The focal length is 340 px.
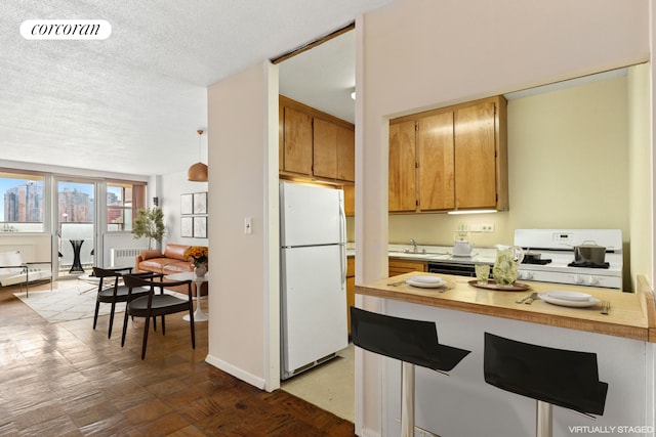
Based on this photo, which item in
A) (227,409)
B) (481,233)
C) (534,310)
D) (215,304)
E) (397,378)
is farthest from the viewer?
(481,233)

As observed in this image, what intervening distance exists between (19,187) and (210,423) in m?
7.44

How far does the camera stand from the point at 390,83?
6.30 ft

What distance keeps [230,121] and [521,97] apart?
2875 millimetres

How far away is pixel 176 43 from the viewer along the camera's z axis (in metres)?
2.28

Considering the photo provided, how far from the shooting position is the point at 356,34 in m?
2.04

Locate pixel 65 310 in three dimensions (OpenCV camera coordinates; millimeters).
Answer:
(-3768, 1322, 4855)

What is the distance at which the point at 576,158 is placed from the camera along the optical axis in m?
3.15

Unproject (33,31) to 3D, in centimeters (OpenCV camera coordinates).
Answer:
(-184, -117, 211)

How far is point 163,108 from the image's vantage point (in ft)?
12.0

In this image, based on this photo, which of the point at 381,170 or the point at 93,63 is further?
the point at 93,63

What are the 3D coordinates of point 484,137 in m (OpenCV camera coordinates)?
(1.57, -0.81, 3.41)

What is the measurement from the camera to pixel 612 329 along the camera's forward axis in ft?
3.58

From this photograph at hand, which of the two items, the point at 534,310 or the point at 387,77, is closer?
the point at 534,310

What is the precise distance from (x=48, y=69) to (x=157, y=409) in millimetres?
2693

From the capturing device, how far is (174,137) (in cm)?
494

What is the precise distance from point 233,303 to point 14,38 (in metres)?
2.34

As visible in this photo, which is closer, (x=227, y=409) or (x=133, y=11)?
(x=133, y=11)

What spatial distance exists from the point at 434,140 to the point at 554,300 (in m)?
2.61

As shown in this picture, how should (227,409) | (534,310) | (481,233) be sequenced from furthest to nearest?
(481,233) > (227,409) > (534,310)

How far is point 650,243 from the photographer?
132 cm

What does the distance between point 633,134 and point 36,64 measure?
14.4 ft

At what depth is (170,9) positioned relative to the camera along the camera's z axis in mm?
1912
